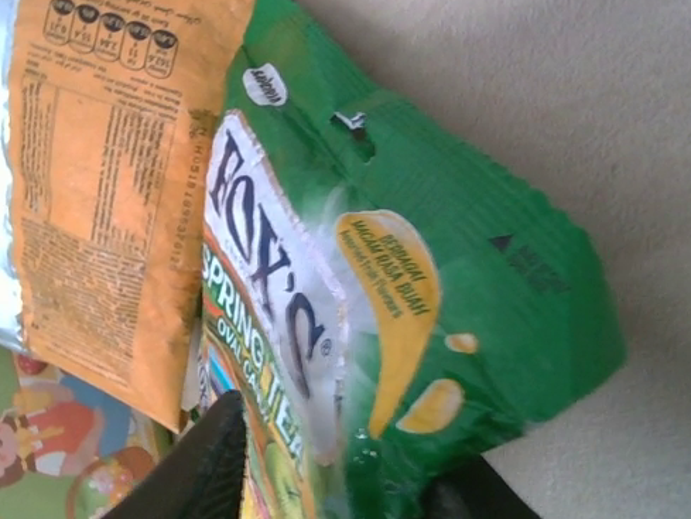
Question: am i right that the surface at column 120, row 166 is further from camera than the surface at column 488, row 113
Answer: yes

Question: From the viewpoint of this shot, is the surface at column 464, row 501 under 17 cm away?
Answer: yes

Question: Between the surface at column 488, row 113 and the surface at column 120, row 166, how far is it? Round it.
Answer: 11 cm

Question: From this vantage point, how far off is the surface at column 317, row 385? Round it.
Answer: 9 cm

Question: What distance is the surface at column 369, row 426 from the camera at? Round it.
Answer: 8 cm

Question: Please report the distance between the lens and the surface at column 103, row 219. Round it.
Answer: 17 cm

